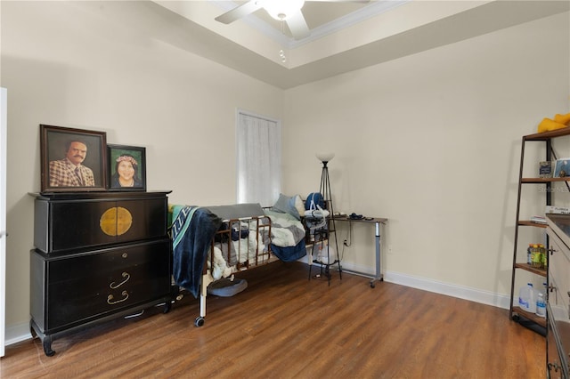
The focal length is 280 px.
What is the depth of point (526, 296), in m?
2.447
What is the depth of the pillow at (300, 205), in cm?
359.9
